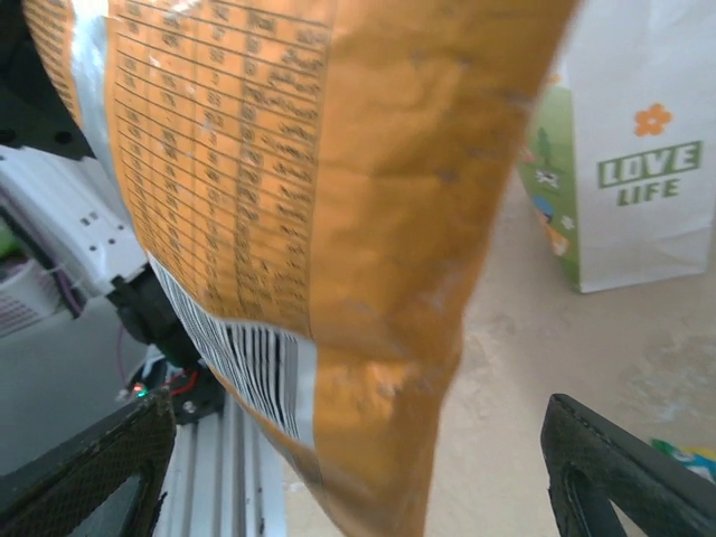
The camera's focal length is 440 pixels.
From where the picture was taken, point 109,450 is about 0.072 m away.
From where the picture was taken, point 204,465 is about 0.426 m away.
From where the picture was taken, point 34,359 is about 0.700 m away.
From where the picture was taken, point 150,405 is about 0.086 m away.
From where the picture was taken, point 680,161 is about 0.342 m away.
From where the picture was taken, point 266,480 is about 0.390 m away.
